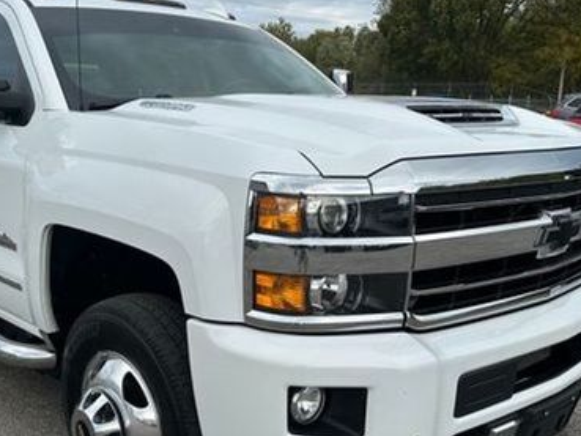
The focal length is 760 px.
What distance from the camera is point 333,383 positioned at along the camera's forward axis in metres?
1.97

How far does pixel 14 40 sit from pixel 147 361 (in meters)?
1.69

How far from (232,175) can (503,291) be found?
0.93 metres

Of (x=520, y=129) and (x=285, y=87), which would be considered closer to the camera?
(x=520, y=129)

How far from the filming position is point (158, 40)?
3.57m

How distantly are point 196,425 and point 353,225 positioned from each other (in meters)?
0.77

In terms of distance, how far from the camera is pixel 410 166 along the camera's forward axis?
2111 mm

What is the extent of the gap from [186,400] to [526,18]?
1953 inches

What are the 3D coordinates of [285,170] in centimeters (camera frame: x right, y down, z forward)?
(-1, -12, 204)

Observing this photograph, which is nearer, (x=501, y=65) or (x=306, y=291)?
(x=306, y=291)

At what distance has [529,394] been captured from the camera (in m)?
2.38

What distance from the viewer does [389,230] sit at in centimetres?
204

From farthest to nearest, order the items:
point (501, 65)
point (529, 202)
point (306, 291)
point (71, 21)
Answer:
point (501, 65) > point (71, 21) > point (529, 202) > point (306, 291)

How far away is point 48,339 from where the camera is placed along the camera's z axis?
3.03m

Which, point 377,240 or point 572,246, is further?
point 572,246

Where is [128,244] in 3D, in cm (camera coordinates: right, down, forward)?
(-52, 9, 241)

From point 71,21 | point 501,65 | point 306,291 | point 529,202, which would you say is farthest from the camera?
point 501,65

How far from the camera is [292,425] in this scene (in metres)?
2.02

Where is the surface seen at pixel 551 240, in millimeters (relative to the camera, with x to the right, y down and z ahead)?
(817, 72, 2494)

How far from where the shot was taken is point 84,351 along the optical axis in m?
2.62

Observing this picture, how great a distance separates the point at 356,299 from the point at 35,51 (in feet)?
6.04

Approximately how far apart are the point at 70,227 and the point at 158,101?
57cm

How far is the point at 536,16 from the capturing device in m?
45.8
